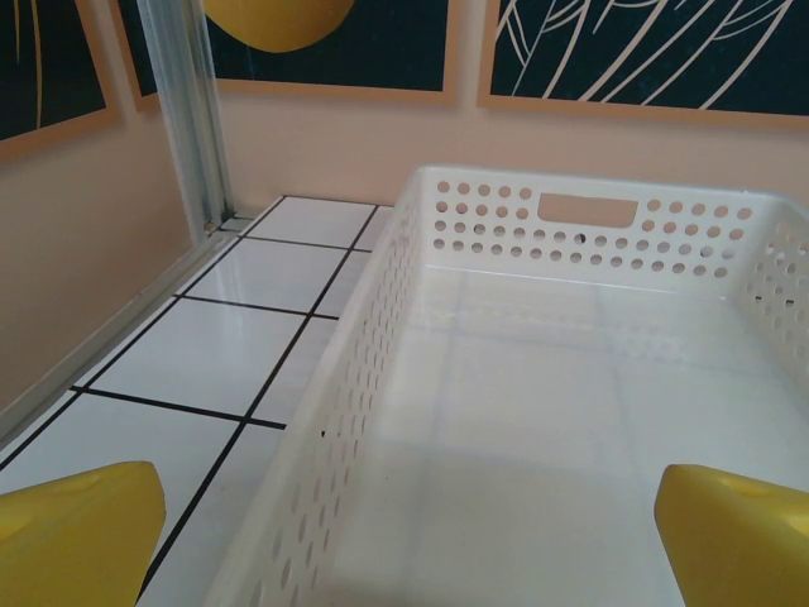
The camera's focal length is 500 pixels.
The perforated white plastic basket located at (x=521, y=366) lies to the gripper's right.
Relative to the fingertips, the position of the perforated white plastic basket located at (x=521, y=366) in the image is higher.
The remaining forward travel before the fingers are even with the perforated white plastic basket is 186 mm.
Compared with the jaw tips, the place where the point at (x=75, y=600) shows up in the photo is lower.
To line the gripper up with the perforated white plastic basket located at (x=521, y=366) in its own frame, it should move 70 mm to the right and 94 mm down.
